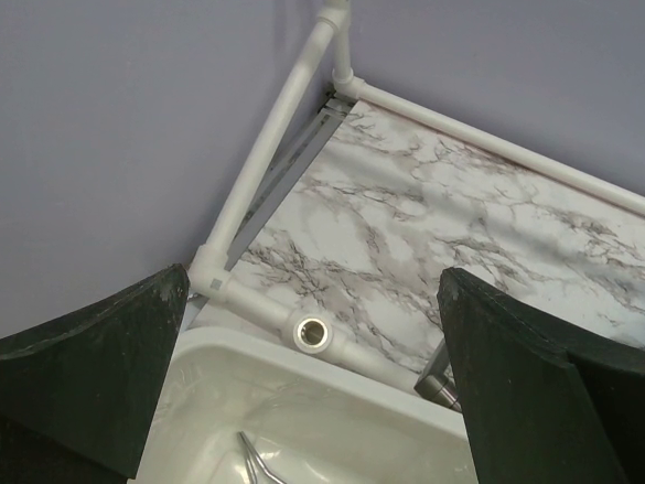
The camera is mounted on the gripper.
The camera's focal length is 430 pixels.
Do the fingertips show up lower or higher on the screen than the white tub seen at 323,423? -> The fingertips are higher in the picture.
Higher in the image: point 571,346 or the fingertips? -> The fingertips are higher in the image.
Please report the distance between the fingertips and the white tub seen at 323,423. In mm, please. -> The fingertips are 227 mm from the white tub seen at 323,423.
